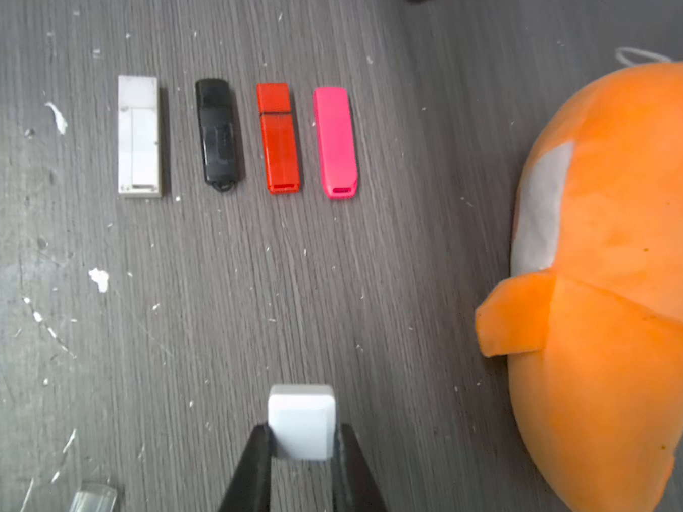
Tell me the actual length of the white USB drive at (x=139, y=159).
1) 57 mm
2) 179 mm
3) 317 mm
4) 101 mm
1

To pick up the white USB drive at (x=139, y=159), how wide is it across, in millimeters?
18 mm.

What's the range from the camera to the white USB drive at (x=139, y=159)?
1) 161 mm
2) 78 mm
1

